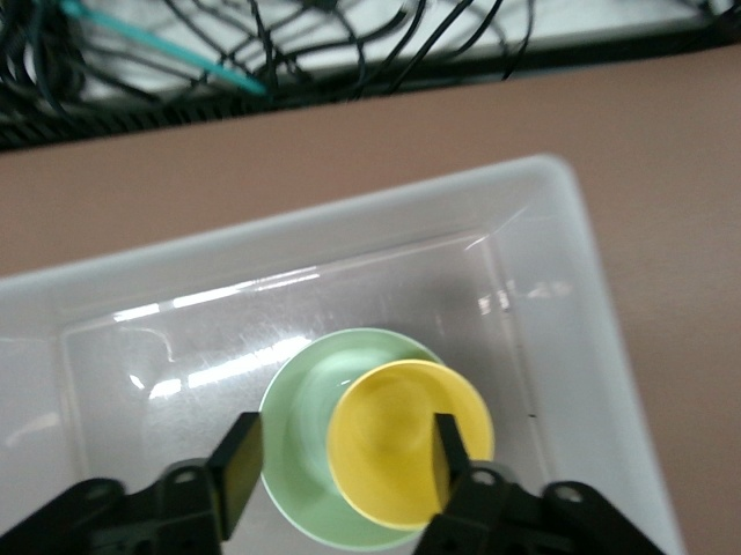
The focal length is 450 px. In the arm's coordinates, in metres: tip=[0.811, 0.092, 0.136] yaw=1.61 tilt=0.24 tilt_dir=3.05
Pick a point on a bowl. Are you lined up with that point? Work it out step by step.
Bowl: at (298, 400)
Spot straight below the gripper: (351, 421)
Offset right in the image: about -0.036 m
Offset up in the image: about 0.005 m
Image right, in the arm's axes = (cos(yaw), sin(yaw)) = (cos(1.61), sin(1.61)) = (-0.039, 0.999)
Image up, in the arm's axes = (-sin(yaw), cos(yaw)) = (-0.999, -0.039)
Move = offset right * image right + offset up * image up = -0.036 * (-0.039, 0.999) + 0.005 * (-0.999, -0.039) = (-0.004, -0.036) m
Goal = tip + move = (0.811, 0.092) + (-0.004, -0.036) = (0.807, 0.056) m
Length of the move = sqrt((-0.004)^2 + (-0.036)^2) = 0.036 m
Lined up (within 0.02 m)? 0.036 >= 0.02, so no
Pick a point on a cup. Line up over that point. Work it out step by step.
Cup: at (395, 427)
Spot straight below the gripper: (351, 421)
Offset right in the image: about 0.026 m
Offset up in the image: about -0.007 m
Image right, in the arm's axes = (cos(yaw), sin(yaw)) = (cos(1.61), sin(1.61)) = (-0.039, 0.999)
Image up, in the arm's axes = (-sin(yaw), cos(yaw)) = (-0.999, -0.039)
Move = offset right * image right + offset up * image up = 0.026 * (-0.039, 0.999) + (-0.007) * (-0.999, -0.039) = (0.006, 0.026) m
Goal = tip + move = (0.811, 0.092) + (0.006, 0.026) = (0.817, 0.118) m
Length of the move = sqrt(0.006^2 + 0.026^2) = 0.027 m
Lined up already (within 0.02 m)? 0.027 >= 0.02, so no
